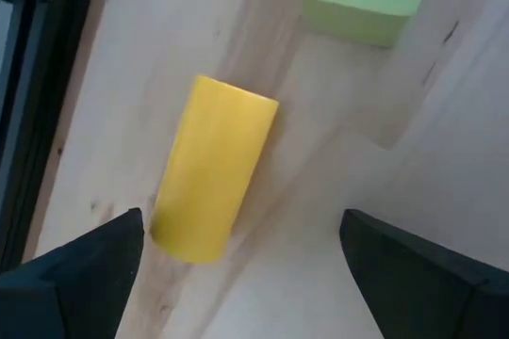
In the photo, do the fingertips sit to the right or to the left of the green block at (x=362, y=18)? Left.
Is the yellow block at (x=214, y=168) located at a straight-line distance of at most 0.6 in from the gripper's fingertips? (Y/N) N.
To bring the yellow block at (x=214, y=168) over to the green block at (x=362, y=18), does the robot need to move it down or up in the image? Up.
